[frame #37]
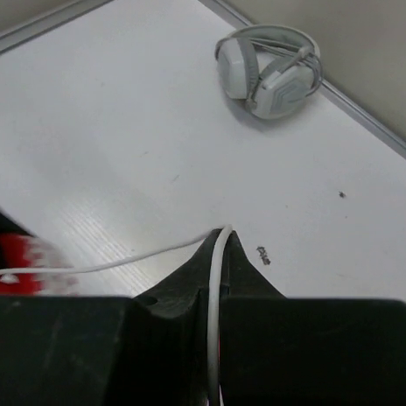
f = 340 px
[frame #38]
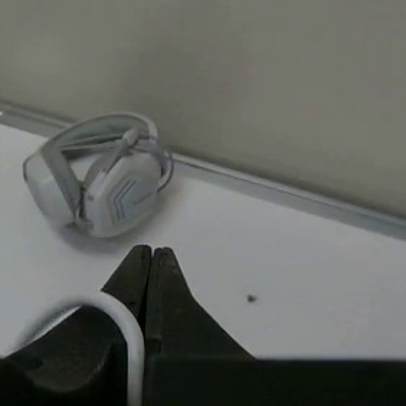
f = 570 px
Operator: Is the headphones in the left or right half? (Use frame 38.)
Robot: left
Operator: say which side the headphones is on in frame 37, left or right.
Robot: right
